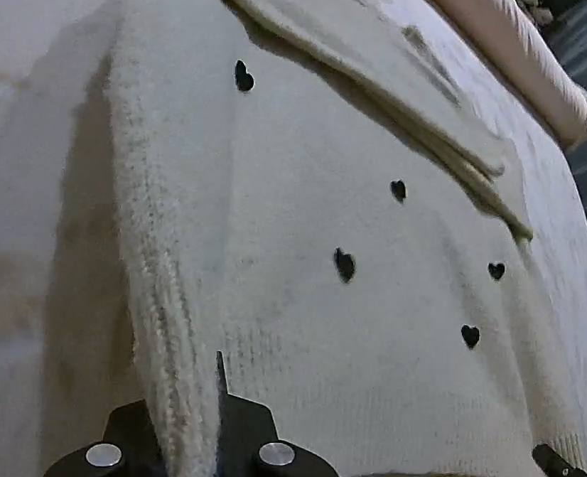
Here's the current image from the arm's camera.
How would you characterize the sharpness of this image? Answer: The image is somewhat soft, with fine details appearing slightly blurred.
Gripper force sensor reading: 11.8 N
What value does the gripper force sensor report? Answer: The gripper force sensor reports 11.8 N.
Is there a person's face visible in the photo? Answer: No, there is not.
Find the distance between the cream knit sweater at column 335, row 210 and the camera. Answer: The cream knit sweater at column 335, row 210 has a depth from the camera of 25.5 cm.
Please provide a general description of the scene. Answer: A cream knit garment decorated with small dark hearts lies on a pale surface, with part of it folded over near the top. A rounded, pale pinkish form runs along the upper right corner, and dark gripper parts are visible at the bottom edge.
